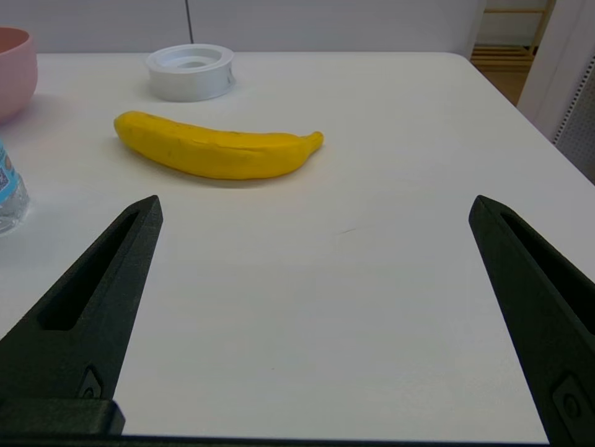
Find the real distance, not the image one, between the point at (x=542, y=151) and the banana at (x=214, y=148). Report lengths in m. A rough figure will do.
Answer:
0.33
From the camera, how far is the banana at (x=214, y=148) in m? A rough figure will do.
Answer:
0.33
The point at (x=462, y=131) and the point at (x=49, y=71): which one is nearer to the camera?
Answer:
point at (x=462, y=131)
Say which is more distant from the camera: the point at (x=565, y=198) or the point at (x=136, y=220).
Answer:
point at (x=565, y=198)
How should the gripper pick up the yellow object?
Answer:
Close the jaws gently across the middle of its curved body, then lift it straight up.
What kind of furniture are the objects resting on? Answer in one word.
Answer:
Table
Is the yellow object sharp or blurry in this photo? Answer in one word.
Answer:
Sharp
